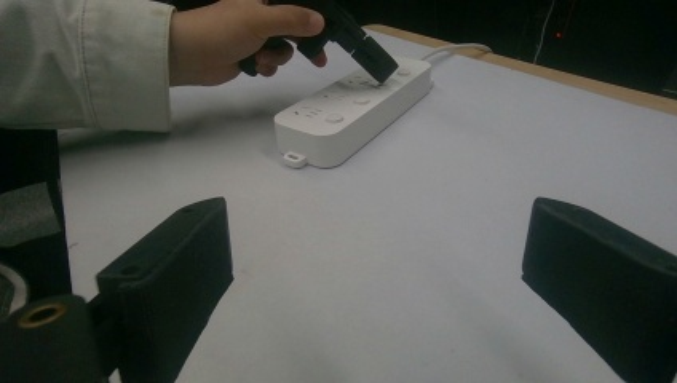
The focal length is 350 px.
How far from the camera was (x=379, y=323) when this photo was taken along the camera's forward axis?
0.176m

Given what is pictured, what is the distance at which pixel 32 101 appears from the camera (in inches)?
11.07

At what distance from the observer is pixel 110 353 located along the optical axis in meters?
0.057

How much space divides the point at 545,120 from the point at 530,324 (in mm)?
242

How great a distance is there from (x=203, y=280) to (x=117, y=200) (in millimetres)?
231

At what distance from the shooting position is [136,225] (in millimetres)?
239

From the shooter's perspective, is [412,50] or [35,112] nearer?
[35,112]

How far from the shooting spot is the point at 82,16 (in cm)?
26.7

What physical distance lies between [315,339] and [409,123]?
0.238m

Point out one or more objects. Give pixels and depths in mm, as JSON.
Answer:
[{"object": "power strip", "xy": [352, 112], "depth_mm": 300}]

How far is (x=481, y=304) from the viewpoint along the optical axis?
182 mm

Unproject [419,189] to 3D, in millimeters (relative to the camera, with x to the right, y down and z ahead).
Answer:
(61, -2, 261)

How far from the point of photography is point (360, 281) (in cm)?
19.7

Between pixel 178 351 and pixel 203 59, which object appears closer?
pixel 178 351

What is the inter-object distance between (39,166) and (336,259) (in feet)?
0.994

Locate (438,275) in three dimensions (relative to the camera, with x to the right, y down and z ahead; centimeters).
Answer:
(5.7, 4.8, 19.8)

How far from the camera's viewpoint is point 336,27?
30.1 centimetres

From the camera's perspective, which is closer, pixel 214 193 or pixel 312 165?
pixel 214 193
